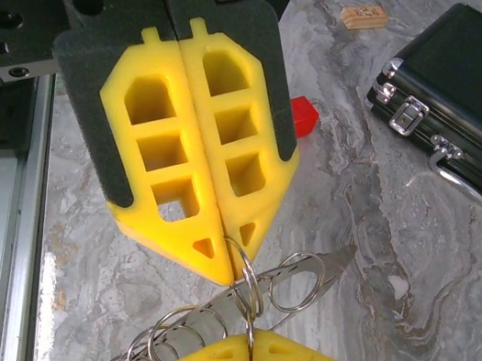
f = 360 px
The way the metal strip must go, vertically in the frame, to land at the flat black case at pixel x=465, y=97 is up.
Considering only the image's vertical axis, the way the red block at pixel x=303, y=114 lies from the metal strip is up.
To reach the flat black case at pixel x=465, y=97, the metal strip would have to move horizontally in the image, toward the right.
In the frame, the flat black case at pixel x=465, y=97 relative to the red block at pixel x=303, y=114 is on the right.
